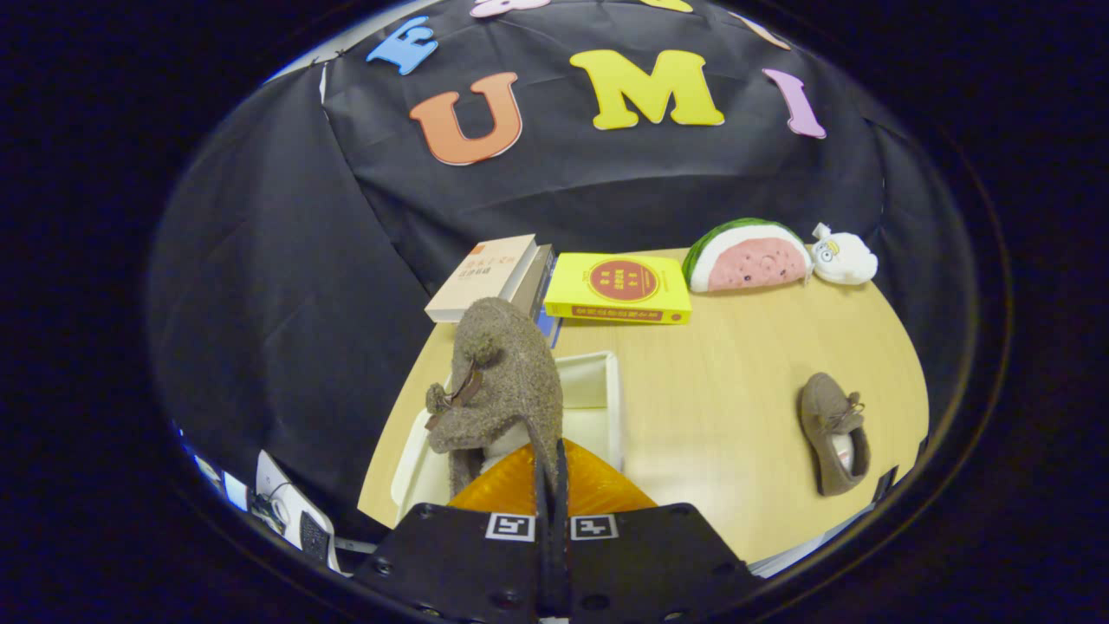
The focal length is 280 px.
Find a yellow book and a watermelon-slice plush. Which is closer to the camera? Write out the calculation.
Yellow book: pixel (619, 289), depth ≈ 50.9 cm
Watermelon-slice plush: pixel (747, 256), depth ≈ 44.3 cm
Compare the depths: 44.3 < 50.9
Closer: watermelon-slice plush
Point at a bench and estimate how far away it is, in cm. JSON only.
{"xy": [719, 407], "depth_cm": 34.1}
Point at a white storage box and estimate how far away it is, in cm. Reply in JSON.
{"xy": [598, 390], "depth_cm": 31.0}
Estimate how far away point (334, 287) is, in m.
0.665
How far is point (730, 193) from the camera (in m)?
0.620
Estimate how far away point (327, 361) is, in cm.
64.0
